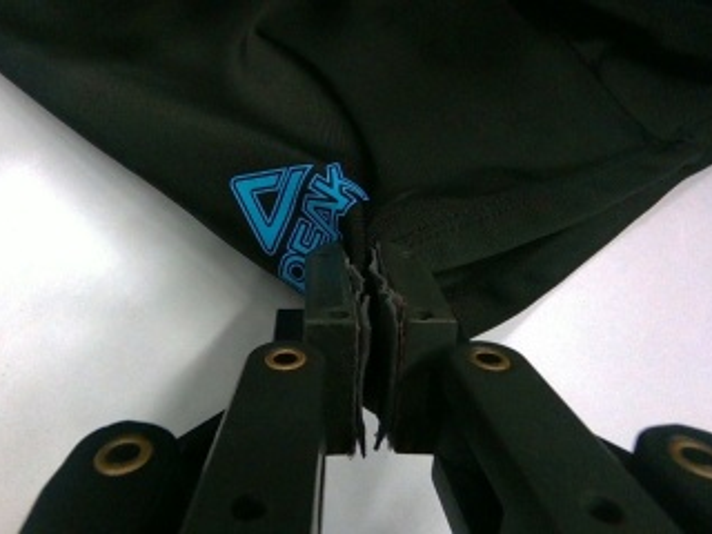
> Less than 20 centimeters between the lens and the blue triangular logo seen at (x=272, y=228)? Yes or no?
Yes.
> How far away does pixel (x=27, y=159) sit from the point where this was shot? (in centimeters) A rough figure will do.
15
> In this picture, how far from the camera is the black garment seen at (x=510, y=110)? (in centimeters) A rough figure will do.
18
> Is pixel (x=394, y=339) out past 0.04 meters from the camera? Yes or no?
Yes.
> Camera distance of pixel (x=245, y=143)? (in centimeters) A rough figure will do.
15
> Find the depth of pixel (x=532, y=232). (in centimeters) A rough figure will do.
16
